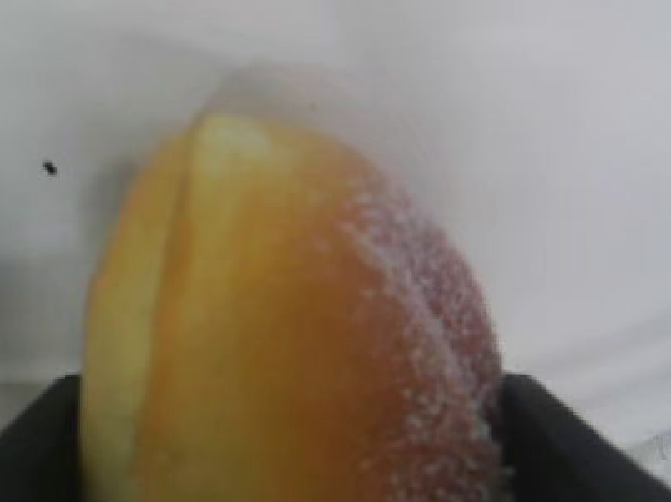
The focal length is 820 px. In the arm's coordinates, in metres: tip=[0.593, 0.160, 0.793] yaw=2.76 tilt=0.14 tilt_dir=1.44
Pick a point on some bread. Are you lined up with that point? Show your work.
Bread: pixel (294, 414)
Spot straight below the gripper: (289, 326)
Error right in the image ≈ -0.002 m
Error up in the image ≈ 0.028 m (measured parallel to the ground, though from here the point appears below the landing spot)
Image right, in the arm's axes = (cos(yaw), sin(yaw)) = (cos(2.76), sin(2.76)) = (-0.928, 0.372)
Image up, in the arm's axes = (-sin(yaw), cos(yaw)) = (-0.372, -0.928)
Move = error right × image right + error up × image up = -0.002 × (-0.928, 0.372) + 0.028 × (-0.372, -0.928) = (-0.009, -0.027) m
Target = tip + move = (0.593, 0.160) + (-0.009, -0.027) = (0.584, 0.133) m
Distance to move = √((-0.009)² + (-0.027)²) = 0.028 m
Lined up (within 0.02 m)? 0.028 ≥ 0.02, so no
